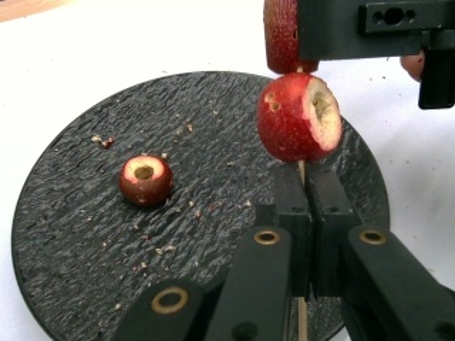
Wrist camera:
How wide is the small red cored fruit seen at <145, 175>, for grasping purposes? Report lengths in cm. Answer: 2.9 cm
